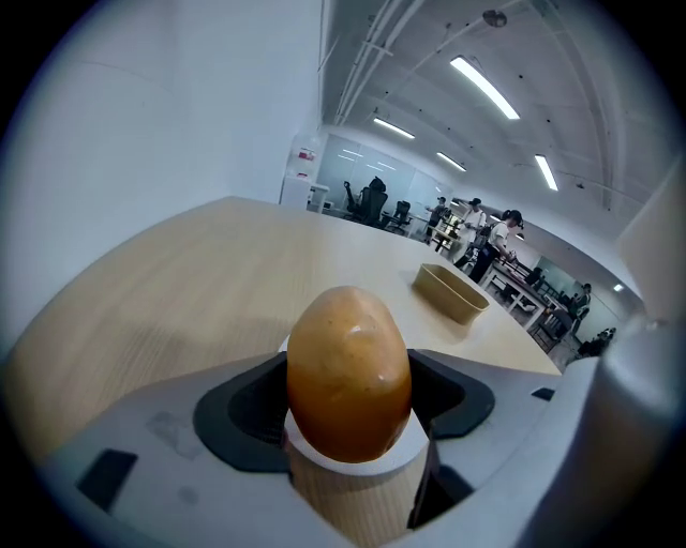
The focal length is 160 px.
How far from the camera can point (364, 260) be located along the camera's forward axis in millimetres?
376

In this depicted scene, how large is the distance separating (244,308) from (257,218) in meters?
0.35

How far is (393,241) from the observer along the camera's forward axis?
645 millimetres

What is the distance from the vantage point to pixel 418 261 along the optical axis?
510mm

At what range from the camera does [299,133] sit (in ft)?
4.70

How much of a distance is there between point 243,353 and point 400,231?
5.21 meters

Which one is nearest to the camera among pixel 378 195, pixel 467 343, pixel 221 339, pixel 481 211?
pixel 221 339

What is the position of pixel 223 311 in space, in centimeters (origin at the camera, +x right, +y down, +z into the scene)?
(-12.6, 4.1, 14.3)

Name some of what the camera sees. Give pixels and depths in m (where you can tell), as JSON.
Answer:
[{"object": "small white plate", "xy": [371, 468]}, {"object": "empty tan oblong container", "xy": [450, 292], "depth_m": 0.265}]

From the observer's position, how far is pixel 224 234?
28.1cm

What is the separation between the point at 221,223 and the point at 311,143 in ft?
5.03

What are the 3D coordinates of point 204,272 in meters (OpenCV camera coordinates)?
(-0.189, -0.001, 0.178)

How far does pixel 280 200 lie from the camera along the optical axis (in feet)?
5.10

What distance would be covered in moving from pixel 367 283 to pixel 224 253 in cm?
25.0

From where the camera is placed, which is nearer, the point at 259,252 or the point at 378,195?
the point at 259,252

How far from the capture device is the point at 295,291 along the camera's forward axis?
20.9cm

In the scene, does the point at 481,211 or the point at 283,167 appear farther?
the point at 481,211

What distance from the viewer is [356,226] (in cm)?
66.7
